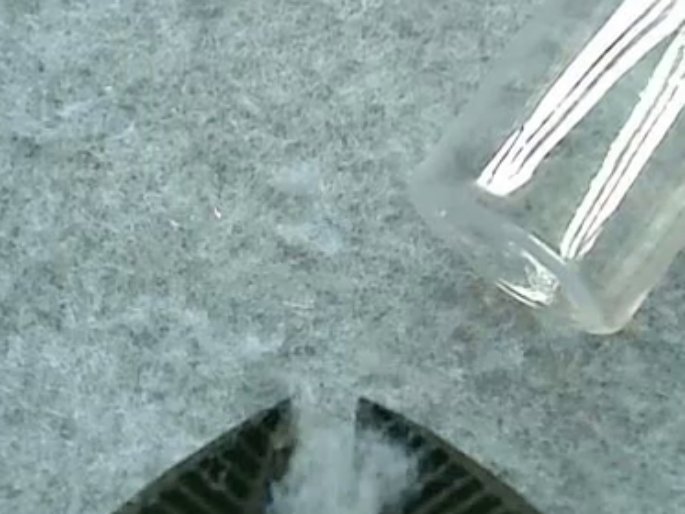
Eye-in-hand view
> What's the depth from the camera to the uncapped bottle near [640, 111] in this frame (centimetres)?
15.9 centimeters
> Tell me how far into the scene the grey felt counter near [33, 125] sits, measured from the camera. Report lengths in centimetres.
18.3 centimeters
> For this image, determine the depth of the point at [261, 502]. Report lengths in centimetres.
11.1 centimeters
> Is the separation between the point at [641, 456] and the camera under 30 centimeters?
yes
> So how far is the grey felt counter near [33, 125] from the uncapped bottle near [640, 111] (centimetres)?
12.6 centimeters
